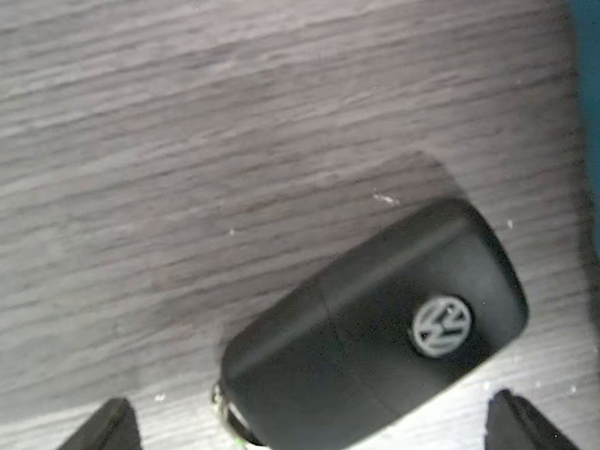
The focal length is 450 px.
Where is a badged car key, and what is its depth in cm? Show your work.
Pixel: (373, 334)
Edge pixels: (320, 270), (413, 411)
Apparent span = √((413 − 320)² + (411 − 270)²) = 169 px
Physical span ≈ 3.5 cm
Distance = focal length × physical span ÷ apparent span = 450 × 3.5 ÷ 169 = 9.3 cm
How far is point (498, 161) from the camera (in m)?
0.099
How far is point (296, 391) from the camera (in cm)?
9.5
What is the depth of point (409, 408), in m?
0.096
